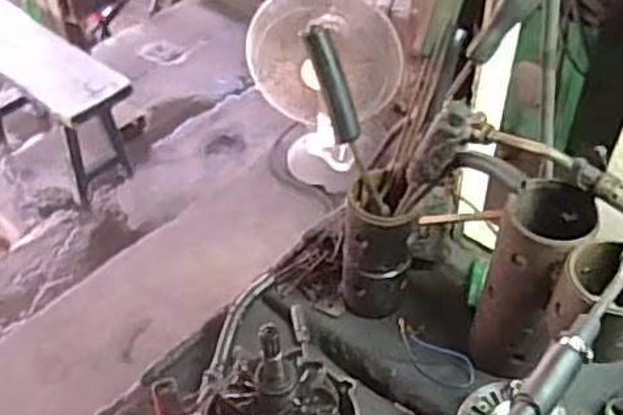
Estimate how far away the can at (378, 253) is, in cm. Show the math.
Endpoints: (384, 169), (376, 319)
Physical span ≈ 17.2 cm
Apparent span = √((384 − 376)² + (319 − 169)²) = 150 px
Focal length ≈ 740 px
Depth = focal length × physical span ÷ apparent span = 740 × 17.2 ÷ 150 = 84.9 cm
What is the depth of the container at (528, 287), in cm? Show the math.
Endpoints: (568, 182), (479, 369)
Physical span ≈ 22.1 cm
Apparent span = √((568 − 479)² + (369 − 182)²) = 207 px
Depth = focal length × physical span ÷ apparent span = 740 × 22.1 ÷ 207 = 79.0 cm
